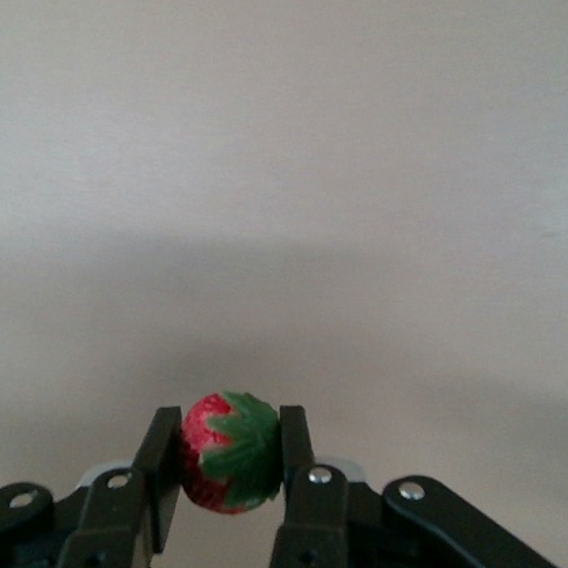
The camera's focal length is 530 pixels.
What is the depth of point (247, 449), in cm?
14.1
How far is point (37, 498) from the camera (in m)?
0.110
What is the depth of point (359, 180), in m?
0.282
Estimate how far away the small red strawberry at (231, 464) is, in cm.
14.0
